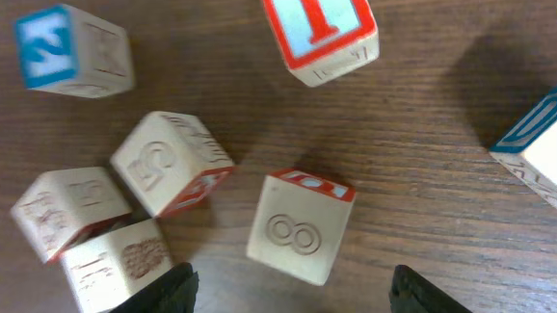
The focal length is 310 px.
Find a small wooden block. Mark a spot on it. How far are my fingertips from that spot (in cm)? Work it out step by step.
Where the fingertips would meet: at (290, 280), depth ≈ 9.5 cm
Small wooden block: at (305, 204), depth ≈ 10.7 cm
Ahead = object depth − fingertip depth = 10.7 − 9.5 = 1.2 cm
Right of the fingertips ≈ 0.5 cm
Down from the fingertips ≈ -2.1 cm
Total distance = √(ahead² + right² + down²) = √(1.2² + 0.5² + (-2.1)²) = 2.5 cm
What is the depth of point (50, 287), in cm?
18.9
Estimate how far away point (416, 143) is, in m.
0.12
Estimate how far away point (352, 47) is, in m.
0.10
